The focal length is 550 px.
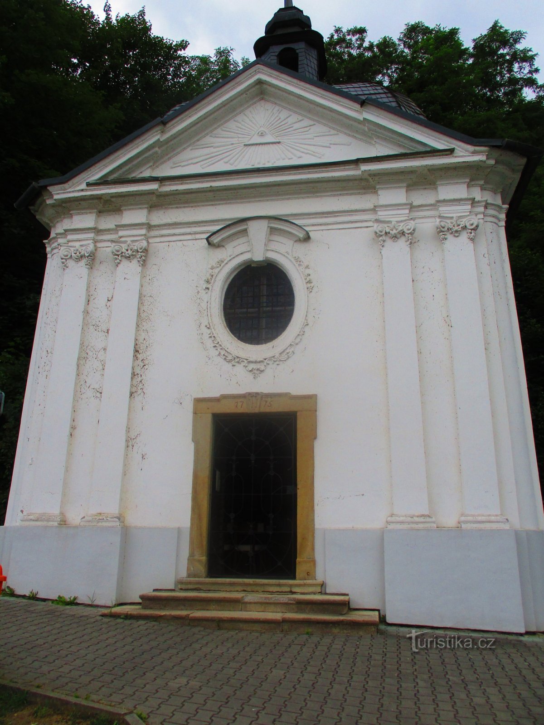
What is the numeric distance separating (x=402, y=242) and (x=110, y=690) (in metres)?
6.22

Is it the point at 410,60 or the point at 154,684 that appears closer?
the point at 154,684

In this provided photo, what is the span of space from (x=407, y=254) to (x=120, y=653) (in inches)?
230

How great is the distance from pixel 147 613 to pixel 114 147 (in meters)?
6.81

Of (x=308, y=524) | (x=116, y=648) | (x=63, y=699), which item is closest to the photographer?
(x=63, y=699)

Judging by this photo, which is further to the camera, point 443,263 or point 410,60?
point 410,60

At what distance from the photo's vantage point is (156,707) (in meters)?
3.80

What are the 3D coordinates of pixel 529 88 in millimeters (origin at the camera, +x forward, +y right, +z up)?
(19625, 9164, 9761)

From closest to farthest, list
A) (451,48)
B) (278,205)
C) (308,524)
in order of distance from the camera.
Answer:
(308,524), (278,205), (451,48)

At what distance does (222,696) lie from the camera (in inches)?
158

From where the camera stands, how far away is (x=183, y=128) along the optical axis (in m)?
8.78

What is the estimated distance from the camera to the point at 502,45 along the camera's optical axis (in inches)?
808

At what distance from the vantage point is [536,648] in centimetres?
551

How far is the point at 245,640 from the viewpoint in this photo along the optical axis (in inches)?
217

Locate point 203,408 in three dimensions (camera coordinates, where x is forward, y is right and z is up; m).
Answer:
(7.60, -0.94, -0.63)

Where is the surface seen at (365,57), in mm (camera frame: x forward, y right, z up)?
(21625, 3650, 11963)

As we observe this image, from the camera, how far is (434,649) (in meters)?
5.42

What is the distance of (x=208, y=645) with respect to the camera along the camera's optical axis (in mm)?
5332

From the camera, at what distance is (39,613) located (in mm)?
6410

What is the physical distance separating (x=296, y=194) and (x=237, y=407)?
332 centimetres

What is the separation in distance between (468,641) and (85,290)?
6856mm

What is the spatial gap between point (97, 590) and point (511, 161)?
26.3 feet
